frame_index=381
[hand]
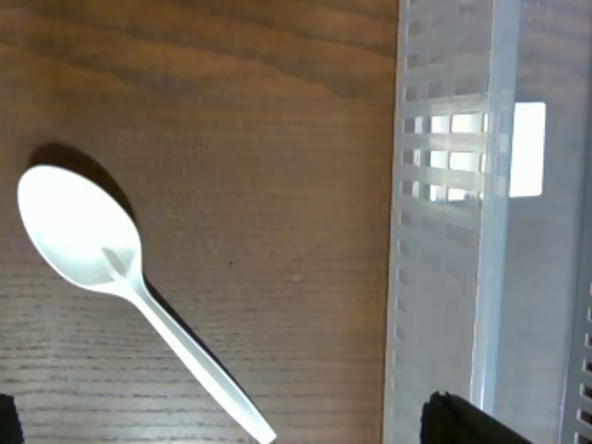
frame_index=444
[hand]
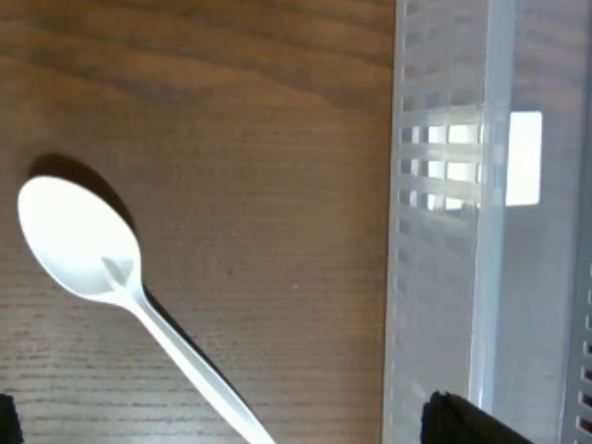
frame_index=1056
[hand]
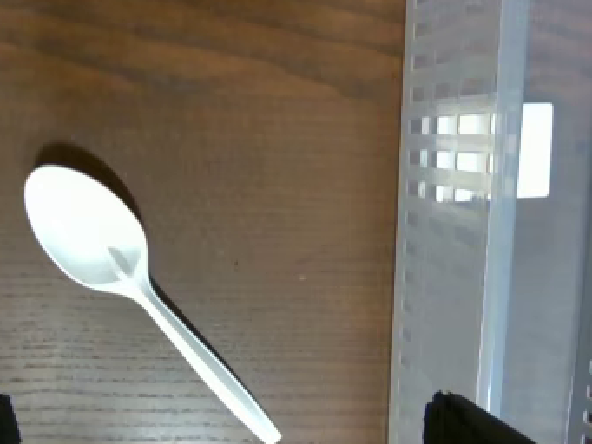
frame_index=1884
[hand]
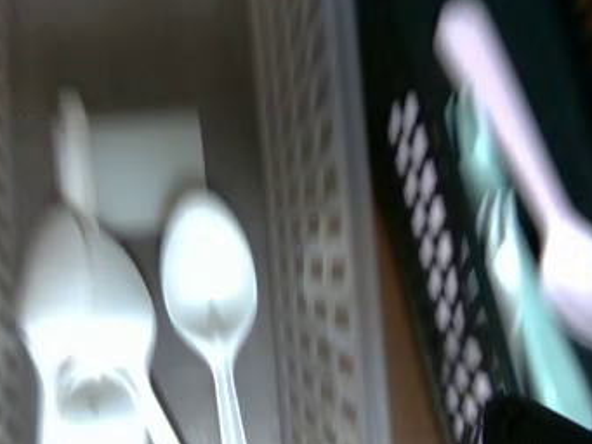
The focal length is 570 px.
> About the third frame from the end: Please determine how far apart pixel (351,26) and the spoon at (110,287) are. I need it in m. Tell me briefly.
0.158 metres or so.
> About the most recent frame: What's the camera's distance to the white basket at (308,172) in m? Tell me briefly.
Estimated at 0.249 metres.
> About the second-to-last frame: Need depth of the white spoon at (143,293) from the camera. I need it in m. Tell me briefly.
It's roughly 0.240 metres from the lens.
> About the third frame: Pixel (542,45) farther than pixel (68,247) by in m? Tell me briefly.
The gap is 0.064 metres.
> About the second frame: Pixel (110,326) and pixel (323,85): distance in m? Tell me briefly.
That's roughly 0.145 metres.
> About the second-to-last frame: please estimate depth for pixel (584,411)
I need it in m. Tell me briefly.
Approximately 0.316 metres.
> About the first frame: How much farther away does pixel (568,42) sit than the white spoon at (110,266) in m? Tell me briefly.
Looks like 0.061 metres.
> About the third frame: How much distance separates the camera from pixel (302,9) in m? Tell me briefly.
Estimated at 0.250 metres.
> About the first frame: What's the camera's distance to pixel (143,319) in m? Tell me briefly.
The camera is 0.248 metres from pixel (143,319).
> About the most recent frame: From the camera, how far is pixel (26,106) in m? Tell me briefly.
Depth: 0.222 metres.
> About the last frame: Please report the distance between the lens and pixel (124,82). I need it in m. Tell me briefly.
The camera is 0.232 metres from pixel (124,82).
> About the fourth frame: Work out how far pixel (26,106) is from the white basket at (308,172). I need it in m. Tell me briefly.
It's about 0.123 metres.
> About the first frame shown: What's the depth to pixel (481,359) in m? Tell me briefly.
Somewhere near 0.207 metres.
